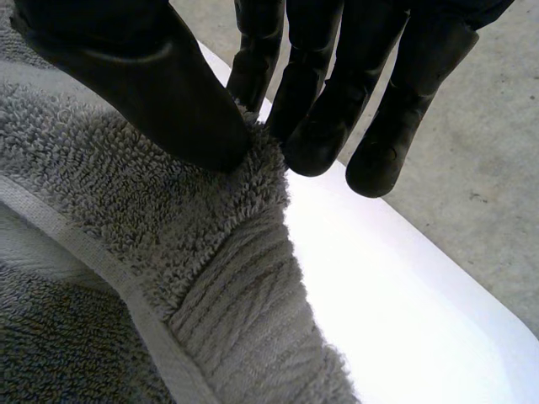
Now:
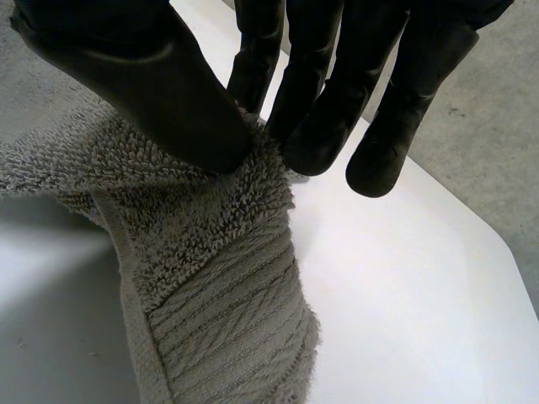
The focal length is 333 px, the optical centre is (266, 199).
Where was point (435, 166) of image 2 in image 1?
[456, 250]
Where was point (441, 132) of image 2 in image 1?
[462, 216]
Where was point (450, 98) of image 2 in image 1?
[471, 183]
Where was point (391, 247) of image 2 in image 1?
[432, 379]
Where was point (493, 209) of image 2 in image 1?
[520, 300]
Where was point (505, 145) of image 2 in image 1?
[531, 234]
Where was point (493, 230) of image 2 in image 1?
[522, 321]
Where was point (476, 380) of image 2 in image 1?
out of view
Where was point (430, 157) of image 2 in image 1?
[451, 241]
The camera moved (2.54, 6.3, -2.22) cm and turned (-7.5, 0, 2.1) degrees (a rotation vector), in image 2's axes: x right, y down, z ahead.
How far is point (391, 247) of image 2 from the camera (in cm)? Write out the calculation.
Match in image 1: (432, 379)
Lens distortion: small
Corrected for the turn = (432, 379) rotated by (7.5, 0, -2.1) degrees = (428, 320)
Shift in y = 320 − 247 = 73 px
Pixels from centre = 320 − 199 = 121 px
Depth = (focal length × move down − pixels from centre × move ahead) ÷ shift = (333 × 6.3 − 121 × (-2.22)) ÷ 73 = (2097.9 − (-268.62)) ÷ 73 = 2366.52 ÷ 73 = 32.4 cm
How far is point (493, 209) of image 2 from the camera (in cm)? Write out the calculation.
Match in image 1: (520, 300)
Lens distortion: small
Corrected for the turn = (520, 300) rotated by (7.5, 0, -2.1) degrees = (515, 245)
Shift in y = 245 − 209 = 36 px
Pixels from centre = 245 − 199 = 46 px
Depth = (focal length × move down − pixels from centre × move ahead) ÷ shift = (333 × 6.3 − 46 × (-2.22)) ÷ 36 = (2097.9 − (-102.12)) ÷ 36 = 2200.02 ÷ 36 = 61.1 cm
